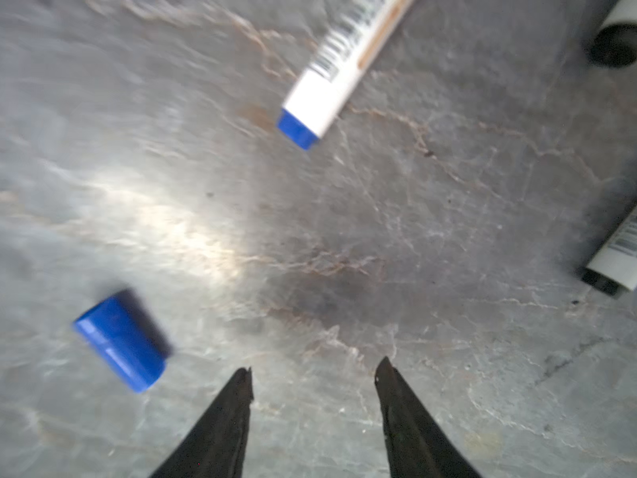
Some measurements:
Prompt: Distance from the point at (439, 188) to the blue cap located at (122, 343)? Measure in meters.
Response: Roughly 0.129 m.

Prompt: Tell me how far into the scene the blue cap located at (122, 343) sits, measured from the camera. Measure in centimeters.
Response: I'd say 10.1 cm.

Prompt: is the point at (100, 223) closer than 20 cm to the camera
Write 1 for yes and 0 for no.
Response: 1

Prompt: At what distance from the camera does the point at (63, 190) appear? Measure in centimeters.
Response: The depth is 9.0 cm.

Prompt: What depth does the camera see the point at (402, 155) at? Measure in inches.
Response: The point at (402, 155) sits about 3.7 in away.

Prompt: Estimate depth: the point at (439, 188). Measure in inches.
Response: About 3.8 in.

